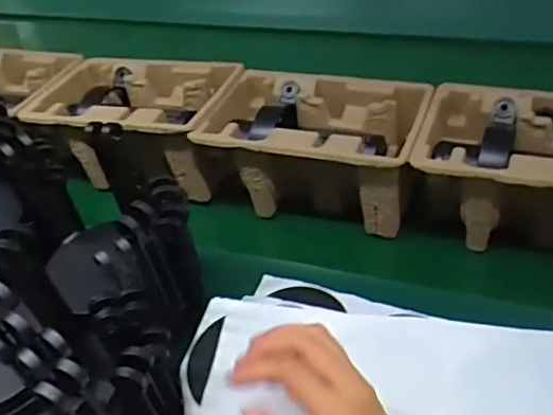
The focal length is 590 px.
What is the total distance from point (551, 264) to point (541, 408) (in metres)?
0.222

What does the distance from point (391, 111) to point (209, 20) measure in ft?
4.486

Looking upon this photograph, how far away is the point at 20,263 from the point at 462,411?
38.8cm

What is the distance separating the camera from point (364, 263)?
631 millimetres

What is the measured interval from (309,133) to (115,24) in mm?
1414

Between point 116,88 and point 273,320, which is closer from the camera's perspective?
point 273,320

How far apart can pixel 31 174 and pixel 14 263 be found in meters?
0.094

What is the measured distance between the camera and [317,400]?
12.78 inches

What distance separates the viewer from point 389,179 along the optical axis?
546 millimetres

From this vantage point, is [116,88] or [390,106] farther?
[116,88]

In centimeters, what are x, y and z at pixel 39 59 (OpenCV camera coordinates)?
(-31.5, -19.6, 81.1)

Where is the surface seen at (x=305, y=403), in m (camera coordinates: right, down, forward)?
(0.016, 0.108, 0.327)

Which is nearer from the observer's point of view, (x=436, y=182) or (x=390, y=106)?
(x=436, y=182)

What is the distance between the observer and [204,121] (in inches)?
24.01

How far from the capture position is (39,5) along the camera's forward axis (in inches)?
56.65

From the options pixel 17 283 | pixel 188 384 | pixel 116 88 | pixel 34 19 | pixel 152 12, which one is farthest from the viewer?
pixel 152 12

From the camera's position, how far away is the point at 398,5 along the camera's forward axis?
172.7cm

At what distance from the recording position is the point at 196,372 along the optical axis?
461 mm

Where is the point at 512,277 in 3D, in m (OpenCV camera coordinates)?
(0.236, 0.070, 0.583)

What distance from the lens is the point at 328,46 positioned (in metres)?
1.994

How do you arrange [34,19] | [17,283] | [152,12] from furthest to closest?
[152,12], [34,19], [17,283]

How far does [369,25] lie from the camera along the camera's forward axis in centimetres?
178.5

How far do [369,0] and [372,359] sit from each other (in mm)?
1468
